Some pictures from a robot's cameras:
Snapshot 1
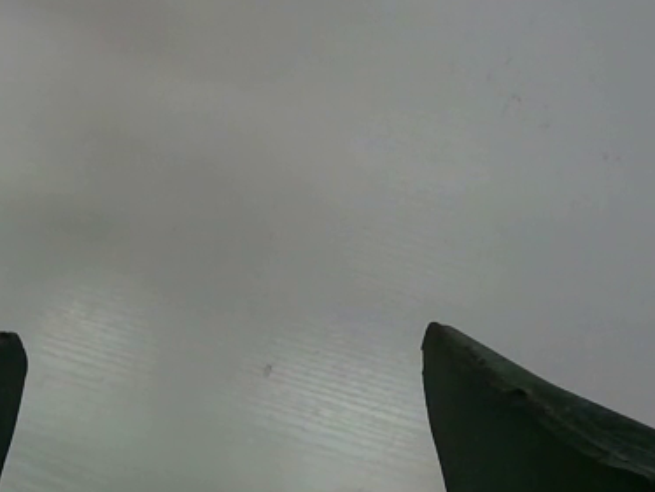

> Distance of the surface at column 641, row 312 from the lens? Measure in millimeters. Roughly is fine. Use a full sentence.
The estimated depth of the surface at column 641, row 312 from the camera is 363mm.
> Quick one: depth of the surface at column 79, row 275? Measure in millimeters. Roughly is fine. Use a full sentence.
The surface at column 79, row 275 lies at roughly 329mm from the camera.
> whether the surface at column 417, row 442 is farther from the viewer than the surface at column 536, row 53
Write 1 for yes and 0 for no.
0
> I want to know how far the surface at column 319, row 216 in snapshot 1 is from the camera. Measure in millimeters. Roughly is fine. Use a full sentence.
As far as I can tell, the surface at column 319, row 216 in snapshot 1 is 354mm from the camera.
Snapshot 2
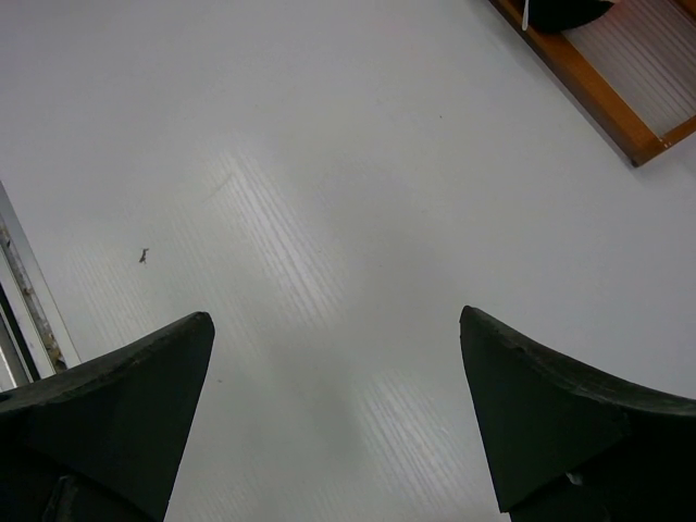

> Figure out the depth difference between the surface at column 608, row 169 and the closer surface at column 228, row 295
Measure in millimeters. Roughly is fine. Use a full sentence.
The distance from the camera to the surface at column 608, row 169 exceeds that to the surface at column 228, row 295 by 62mm.
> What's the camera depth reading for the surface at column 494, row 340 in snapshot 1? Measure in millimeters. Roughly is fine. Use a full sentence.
The distance between the lens and the surface at column 494, row 340 in snapshot 1 is 348mm.
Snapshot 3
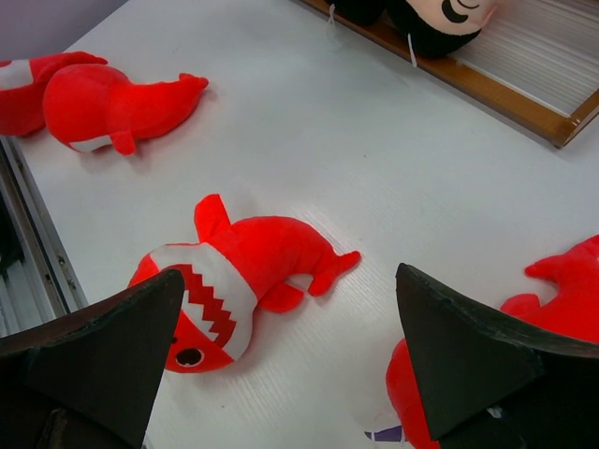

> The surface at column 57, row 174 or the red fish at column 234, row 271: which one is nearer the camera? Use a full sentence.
Checking the surface at column 57, row 174 against the red fish at column 234, row 271, the one with less depth is the red fish at column 234, row 271.
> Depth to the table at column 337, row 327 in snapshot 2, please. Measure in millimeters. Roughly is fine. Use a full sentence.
Looking through the camera, the table at column 337, row 327 in snapshot 2 is about 329mm away.
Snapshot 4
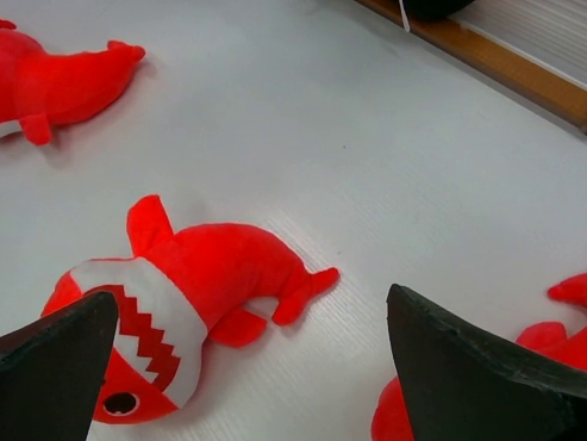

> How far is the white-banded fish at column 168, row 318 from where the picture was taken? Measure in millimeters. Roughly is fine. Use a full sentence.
The white-banded fish at column 168, row 318 sits 296mm from the camera.
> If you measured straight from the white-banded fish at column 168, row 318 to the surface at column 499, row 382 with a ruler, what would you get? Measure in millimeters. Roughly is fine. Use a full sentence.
The surface at column 499, row 382 lies at a distance from the white-banded fish at column 168, row 318 of about 248mm.
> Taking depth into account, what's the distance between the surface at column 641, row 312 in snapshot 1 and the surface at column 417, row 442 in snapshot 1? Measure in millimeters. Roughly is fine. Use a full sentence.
distance from the surface at column 641, row 312 in snapshot 1 to the surface at column 417, row 442 in snapshot 1 is roughly 132mm
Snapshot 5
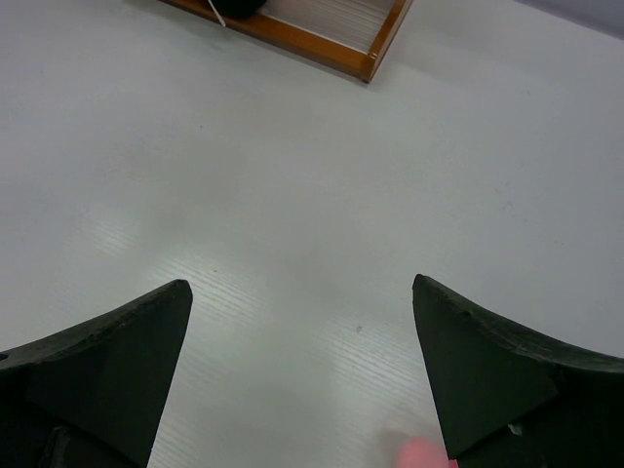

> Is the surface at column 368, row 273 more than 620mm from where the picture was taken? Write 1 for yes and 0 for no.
0
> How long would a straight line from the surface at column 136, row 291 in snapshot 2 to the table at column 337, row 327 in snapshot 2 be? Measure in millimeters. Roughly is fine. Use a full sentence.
From the surface at column 136, row 291 in snapshot 2 to the table at column 337, row 327 in snapshot 2 it is 155mm.
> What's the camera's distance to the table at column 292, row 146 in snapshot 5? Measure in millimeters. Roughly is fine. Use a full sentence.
The distance from the camera to the table at column 292, row 146 in snapshot 5 is 396mm.
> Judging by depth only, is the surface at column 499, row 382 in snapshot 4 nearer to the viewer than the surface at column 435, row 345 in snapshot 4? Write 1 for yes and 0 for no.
1
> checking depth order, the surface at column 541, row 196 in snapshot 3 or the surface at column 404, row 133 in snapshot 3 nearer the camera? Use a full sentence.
Of the two, the surface at column 541, row 196 in snapshot 3 and the surface at column 404, row 133 in snapshot 3, the one nearest the camera is the surface at column 541, row 196 in snapshot 3.
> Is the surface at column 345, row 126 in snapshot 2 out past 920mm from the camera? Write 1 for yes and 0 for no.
0
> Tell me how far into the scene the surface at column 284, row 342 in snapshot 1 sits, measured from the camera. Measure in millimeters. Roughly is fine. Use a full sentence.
In camera coordinates, the surface at column 284, row 342 in snapshot 1 has a depth of 334mm.
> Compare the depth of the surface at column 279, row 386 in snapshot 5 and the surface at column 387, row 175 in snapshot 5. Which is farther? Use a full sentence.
Of the surface at column 279, row 386 in snapshot 5 and the surface at column 387, row 175 in snapshot 5, the one with the larger depth is the surface at column 387, row 175 in snapshot 5.
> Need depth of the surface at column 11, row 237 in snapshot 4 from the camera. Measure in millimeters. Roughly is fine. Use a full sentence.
Along the camera's viewing axis, the surface at column 11, row 237 in snapshot 4 is 458mm out.
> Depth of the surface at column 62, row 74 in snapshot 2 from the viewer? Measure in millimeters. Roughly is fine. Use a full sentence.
Seen from the camera, the surface at column 62, row 74 in snapshot 2 lies at a depth of 376mm.
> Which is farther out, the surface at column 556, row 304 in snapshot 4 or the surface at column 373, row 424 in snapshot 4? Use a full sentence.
From the camera's viewpoint, the farther of the surface at column 556, row 304 in snapshot 4 and the surface at column 373, row 424 in snapshot 4 is the surface at column 556, row 304 in snapshot 4.
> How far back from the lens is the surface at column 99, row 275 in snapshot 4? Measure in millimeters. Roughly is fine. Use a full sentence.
The camera's distance to the surface at column 99, row 275 in snapshot 4 comes out to 301mm.
